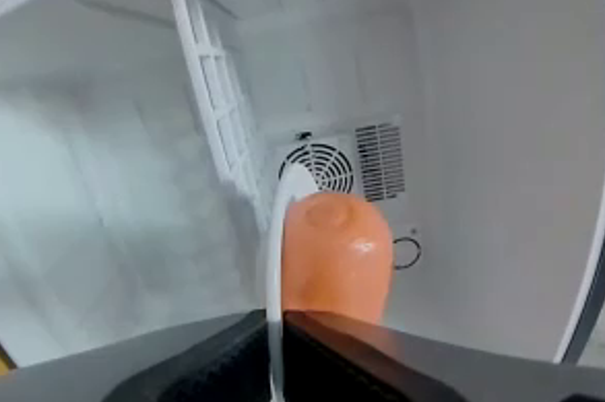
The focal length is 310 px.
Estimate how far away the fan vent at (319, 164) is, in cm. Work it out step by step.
Physical span ≈ 7.3 cm
Edges: (289, 154), (353, 177)
Span in the image = √((353 − 289)² + (177 − 154)²) = 68 px
Depth = focal length × physical span ÷ span in the image = 310 × 7.3 ÷ 68 = 33.3 cm
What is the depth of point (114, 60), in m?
0.269
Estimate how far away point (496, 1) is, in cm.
15.3
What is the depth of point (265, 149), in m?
0.313
